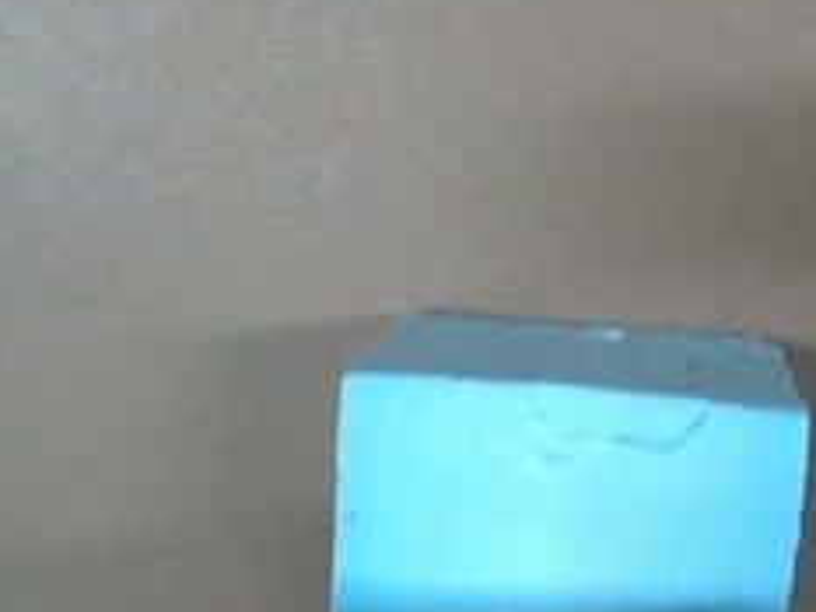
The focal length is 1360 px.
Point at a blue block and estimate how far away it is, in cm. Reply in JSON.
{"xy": [558, 582], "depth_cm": 16.7}
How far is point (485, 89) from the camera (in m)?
0.227
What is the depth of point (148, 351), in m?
0.232
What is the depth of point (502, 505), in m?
0.166
